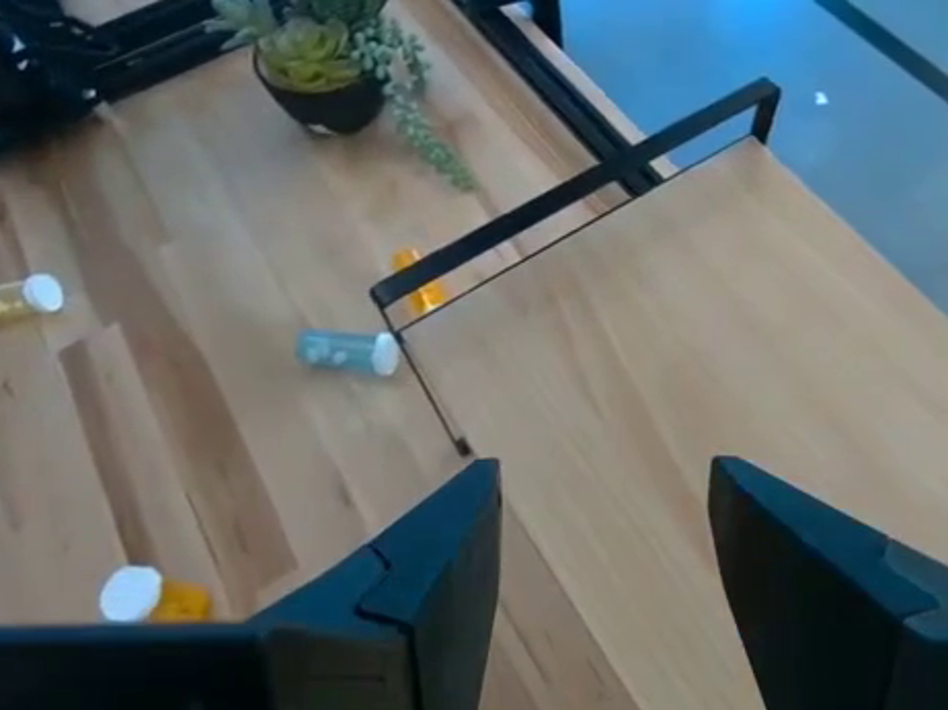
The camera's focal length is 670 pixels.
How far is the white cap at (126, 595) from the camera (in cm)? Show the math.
True span ≈ 2.9 cm
Edge pixels: (101, 595), (159, 595)
Span in pixels = 159 − 101 = 58 px
Depth = focal length × true span ÷ span in pixels = 670 × 2.9 ÷ 58 = 33.5 cm
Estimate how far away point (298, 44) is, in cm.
47.0
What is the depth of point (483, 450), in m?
0.263
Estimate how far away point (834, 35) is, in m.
1.827
